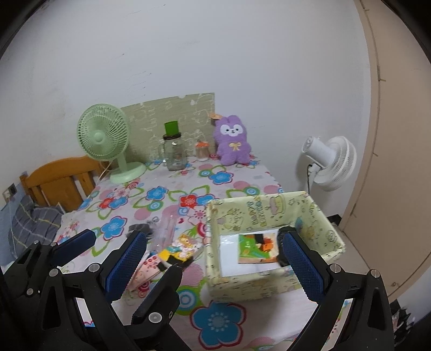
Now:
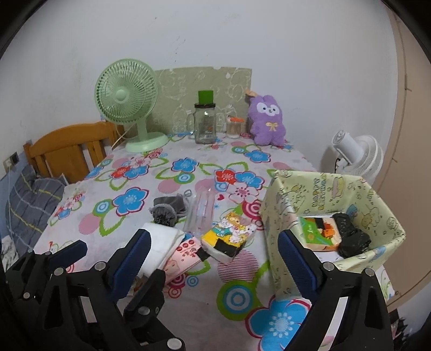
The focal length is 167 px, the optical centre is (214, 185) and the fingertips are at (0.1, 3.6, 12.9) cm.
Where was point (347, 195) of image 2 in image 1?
[291, 210]
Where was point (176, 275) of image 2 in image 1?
[143, 282]
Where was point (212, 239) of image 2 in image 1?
[166, 255]
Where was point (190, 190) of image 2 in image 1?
[157, 216]
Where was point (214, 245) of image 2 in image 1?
[167, 259]
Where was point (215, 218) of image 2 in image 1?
[175, 238]
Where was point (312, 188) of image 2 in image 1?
[247, 210]
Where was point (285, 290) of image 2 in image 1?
[222, 295]
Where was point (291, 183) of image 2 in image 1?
[226, 208]
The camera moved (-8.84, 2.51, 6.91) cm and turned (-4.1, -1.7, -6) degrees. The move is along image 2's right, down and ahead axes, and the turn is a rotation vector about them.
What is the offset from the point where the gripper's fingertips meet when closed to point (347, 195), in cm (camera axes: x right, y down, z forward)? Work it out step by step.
In image 1: (291, 210)
Lens distortion: too large to triangulate
Depth by eye ≈ 23.2 cm
Right of the camera ≈ 24.5 cm
Down from the camera ≈ 1.9 cm
From the fingertips = (right, down, depth) − fingertips = (24.5, 1.9, 23.2) − (0.1, 3.6, 12.9) = (24.4, -1.7, 10.3) cm
Between the fingers? no
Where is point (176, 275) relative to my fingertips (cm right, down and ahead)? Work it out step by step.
In image 1: (143, 282)
Lens distortion: too large to triangulate
Depth by eye ≈ 19.0 cm
Right of the camera ≈ -4.9 cm
Down from the camera ≈ 11.8 cm
From the fingertips = (right, down, depth) − fingertips = (-4.9, 11.8, 19.0) − (0.1, 3.6, 12.9) = (-5.0, 8.2, 6.1) cm
Between the fingers? no
